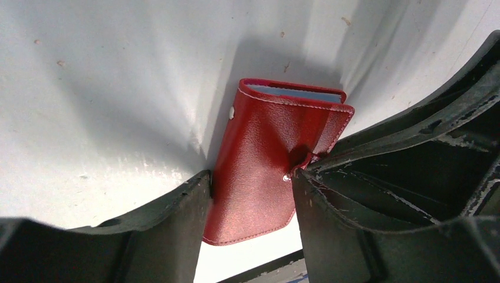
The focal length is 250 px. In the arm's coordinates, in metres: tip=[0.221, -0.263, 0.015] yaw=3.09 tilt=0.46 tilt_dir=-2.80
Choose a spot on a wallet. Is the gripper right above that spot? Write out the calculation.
Wallet: at (289, 117)
Where the gripper would land: (249, 174)
Gap right in the picture ≈ 0.021 m
Gap up in the picture ≈ 0.036 m
Picture right, in the arm's axes = (cos(yaw), sin(yaw)) = (cos(3.09), sin(3.09)) = (-0.999, 0.052)
Picture up, in the arm's axes = (-sin(yaw), cos(yaw)) = (-0.052, -0.999)
Move = gap right × picture right + gap up × picture up = 0.021 × (-0.999, 0.052) + 0.036 × (-0.052, -0.999) = (-0.023, -0.035) m
Goal = tip + move = (0.221, -0.263) + (-0.023, -0.035) = (0.198, -0.298) m
Length of the move = √((-0.023)² + (-0.035)²) = 0.042 m
Lined up (within 0.02 m)? 0.042 ≥ 0.02, so no
